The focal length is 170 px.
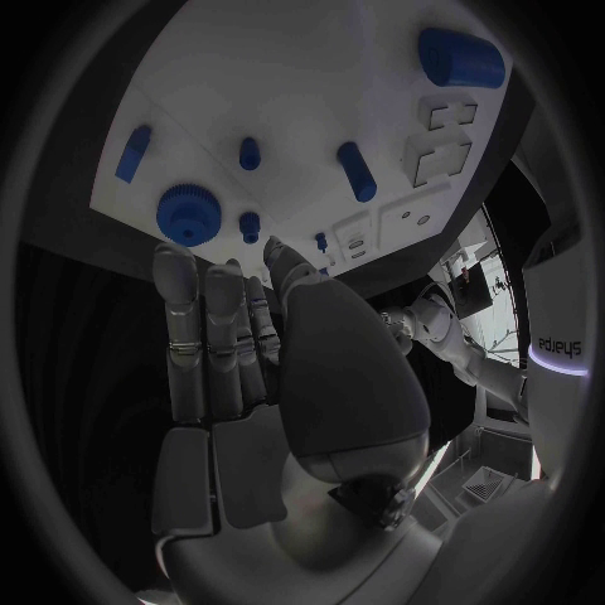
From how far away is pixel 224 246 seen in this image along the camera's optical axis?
19.7 cm

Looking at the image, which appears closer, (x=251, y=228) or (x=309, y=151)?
(x=309, y=151)

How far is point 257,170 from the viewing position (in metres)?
0.112

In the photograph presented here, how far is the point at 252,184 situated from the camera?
0.395ft

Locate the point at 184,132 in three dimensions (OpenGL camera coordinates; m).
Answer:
(-0.073, 0.088, -0.075)

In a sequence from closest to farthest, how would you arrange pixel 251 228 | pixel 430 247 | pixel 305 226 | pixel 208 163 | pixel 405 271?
pixel 208 163 → pixel 251 228 → pixel 305 226 → pixel 430 247 → pixel 405 271

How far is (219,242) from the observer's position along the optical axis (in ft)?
0.619

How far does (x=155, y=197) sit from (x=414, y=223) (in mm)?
334

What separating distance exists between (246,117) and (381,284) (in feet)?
1.878

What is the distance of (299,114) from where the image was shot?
0.082 meters

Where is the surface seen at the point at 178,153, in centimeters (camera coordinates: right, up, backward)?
(-8.4, 8.5, -8.5)

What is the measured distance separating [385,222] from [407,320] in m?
0.253

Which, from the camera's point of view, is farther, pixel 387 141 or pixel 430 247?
pixel 430 247

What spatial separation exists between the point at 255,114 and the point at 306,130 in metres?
0.036

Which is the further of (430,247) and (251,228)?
(430,247)

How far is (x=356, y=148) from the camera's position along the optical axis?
0.102 m

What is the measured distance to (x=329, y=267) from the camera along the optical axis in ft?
1.090

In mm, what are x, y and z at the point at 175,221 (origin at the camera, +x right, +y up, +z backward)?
(-103, 55, -116)

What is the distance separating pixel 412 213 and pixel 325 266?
0.172 meters

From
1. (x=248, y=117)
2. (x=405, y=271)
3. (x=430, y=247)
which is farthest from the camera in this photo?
(x=405, y=271)

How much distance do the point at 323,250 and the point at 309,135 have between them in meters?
0.139

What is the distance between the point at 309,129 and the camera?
0.092m

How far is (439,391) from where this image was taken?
0.993 m
